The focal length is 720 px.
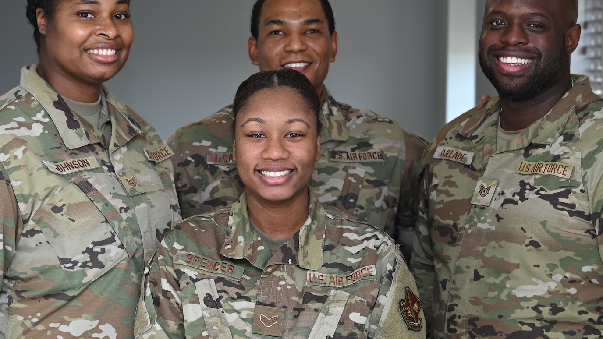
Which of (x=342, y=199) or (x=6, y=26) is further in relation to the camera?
(x=6, y=26)

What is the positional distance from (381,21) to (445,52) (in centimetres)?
86

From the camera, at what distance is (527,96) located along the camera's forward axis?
1.96 metres

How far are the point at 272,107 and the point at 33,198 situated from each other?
57 cm

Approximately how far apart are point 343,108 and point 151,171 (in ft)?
2.73

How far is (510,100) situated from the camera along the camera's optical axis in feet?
6.59

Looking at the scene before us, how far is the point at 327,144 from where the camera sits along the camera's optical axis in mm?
2330

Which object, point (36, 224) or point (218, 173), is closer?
point (36, 224)

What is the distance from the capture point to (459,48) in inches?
274

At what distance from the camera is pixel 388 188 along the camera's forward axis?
2.34 m

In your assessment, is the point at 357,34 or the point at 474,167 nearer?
the point at 474,167

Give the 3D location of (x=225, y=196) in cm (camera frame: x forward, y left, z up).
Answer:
(227, 24, -8)

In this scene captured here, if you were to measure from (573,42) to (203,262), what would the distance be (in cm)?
117

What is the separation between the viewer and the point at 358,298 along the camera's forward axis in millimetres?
1590

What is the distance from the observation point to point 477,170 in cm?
207

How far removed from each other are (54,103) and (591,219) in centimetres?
132

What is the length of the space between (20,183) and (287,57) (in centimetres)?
94

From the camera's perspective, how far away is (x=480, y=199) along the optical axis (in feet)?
6.46

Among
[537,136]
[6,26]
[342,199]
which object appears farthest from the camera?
[6,26]

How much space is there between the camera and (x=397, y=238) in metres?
2.48

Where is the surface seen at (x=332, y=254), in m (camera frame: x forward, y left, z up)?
(1.65, -0.07, -0.19)

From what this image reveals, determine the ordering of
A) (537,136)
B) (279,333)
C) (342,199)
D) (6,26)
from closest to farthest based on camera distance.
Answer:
(279,333)
(537,136)
(342,199)
(6,26)

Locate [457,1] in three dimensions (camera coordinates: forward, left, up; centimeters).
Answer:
(688, -148, 159)
